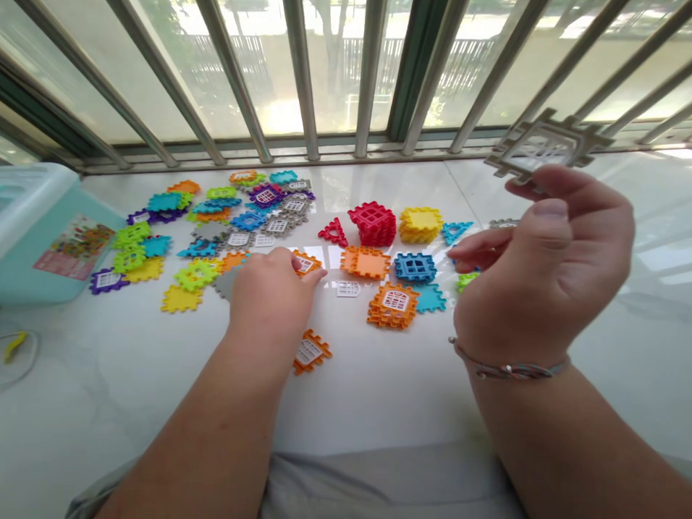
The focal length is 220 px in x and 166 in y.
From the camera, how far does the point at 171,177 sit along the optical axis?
458mm

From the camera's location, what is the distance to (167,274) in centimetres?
32.0

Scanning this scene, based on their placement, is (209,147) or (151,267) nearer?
(151,267)

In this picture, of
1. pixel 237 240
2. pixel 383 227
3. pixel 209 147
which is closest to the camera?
pixel 383 227

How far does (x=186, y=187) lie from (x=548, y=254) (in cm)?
54.2

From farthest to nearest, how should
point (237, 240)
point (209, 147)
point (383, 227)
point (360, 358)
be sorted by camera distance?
point (209, 147) → point (237, 240) → point (383, 227) → point (360, 358)

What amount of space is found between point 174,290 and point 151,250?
105 millimetres

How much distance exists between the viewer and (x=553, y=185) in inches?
5.65

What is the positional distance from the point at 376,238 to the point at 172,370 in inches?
13.51

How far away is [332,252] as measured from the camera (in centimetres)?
35.5

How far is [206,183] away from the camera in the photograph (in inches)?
17.68

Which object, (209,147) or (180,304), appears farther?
(209,147)

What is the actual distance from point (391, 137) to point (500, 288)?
529mm

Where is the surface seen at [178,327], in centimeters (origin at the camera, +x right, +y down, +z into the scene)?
(-22.1, 11.9, 28.0)

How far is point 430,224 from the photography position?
335 mm

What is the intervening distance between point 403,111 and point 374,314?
19.90 inches

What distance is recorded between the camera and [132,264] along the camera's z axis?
0.32m

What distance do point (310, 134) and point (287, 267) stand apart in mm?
373

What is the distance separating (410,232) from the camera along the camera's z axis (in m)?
0.35

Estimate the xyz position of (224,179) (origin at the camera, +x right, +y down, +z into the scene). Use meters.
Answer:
(-0.256, -0.222, 0.461)

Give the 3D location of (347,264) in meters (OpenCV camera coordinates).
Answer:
(0.001, 0.009, 0.319)

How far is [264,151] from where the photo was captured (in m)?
0.45
